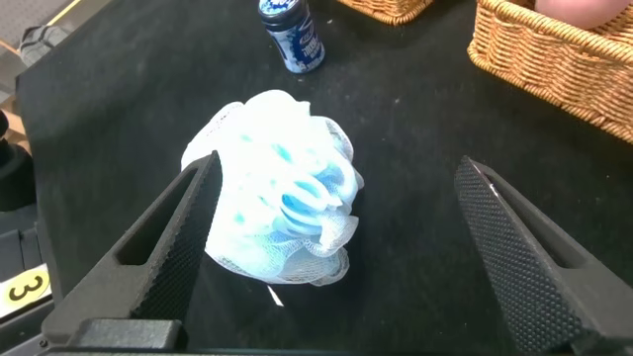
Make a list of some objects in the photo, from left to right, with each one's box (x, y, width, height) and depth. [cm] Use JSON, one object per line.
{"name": "white mesh bath sponge", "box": [181, 90, 183, 196], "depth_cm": 19.9}
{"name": "blue bottle", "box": [259, 0, 66, 73], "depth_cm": 31.3}
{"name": "wicker basket", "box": [468, 0, 165, 143], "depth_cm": 21.9}

